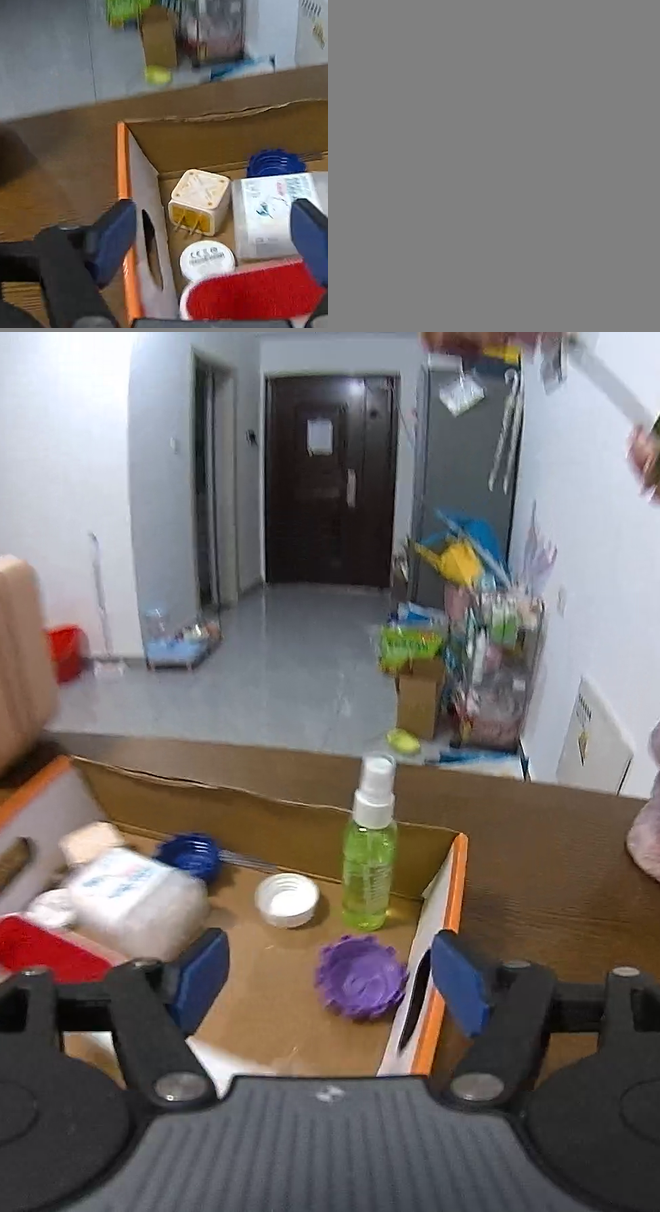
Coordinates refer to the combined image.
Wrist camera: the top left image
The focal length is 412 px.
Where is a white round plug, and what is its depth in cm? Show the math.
Location: (206, 257)
Endpoints: (179, 266), (232, 251)
Span in pixels = sqrt((232 - 179)**2 + (266 - 251)**2) = 55 px
Physical span ~ 4.1 cm
Distance = focal length * physical span / span in pixels = 412 * 4.1 / 55 = 30.7 cm
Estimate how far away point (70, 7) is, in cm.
309.5
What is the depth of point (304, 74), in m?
0.561
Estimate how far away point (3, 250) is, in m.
0.086
